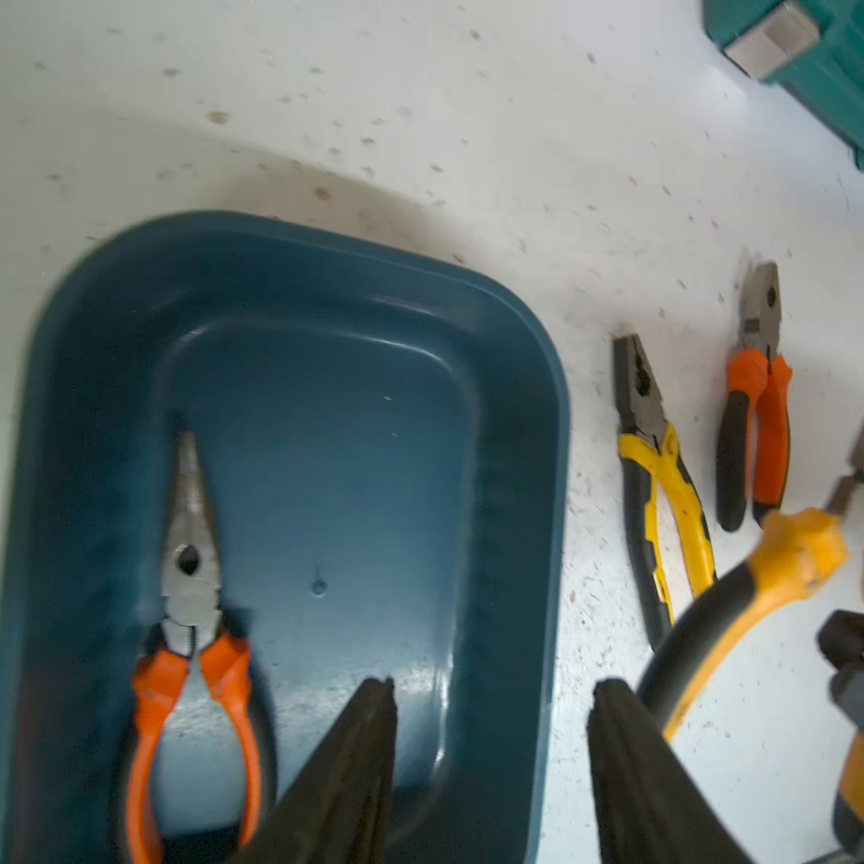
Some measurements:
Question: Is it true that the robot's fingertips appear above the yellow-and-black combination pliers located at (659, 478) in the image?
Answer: No.

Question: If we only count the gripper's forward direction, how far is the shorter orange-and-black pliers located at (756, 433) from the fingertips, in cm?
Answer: Approximately 21.7 cm.

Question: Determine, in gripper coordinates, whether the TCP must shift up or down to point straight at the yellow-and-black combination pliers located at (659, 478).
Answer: Go down.

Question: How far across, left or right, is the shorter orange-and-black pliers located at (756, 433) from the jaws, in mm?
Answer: About 170 mm right.

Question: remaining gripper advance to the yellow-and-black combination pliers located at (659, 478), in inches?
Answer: 6.9 in or so.

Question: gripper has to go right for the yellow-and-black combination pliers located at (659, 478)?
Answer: Yes.

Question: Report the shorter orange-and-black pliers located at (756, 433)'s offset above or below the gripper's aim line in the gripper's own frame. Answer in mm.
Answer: You'd move 56 mm down.

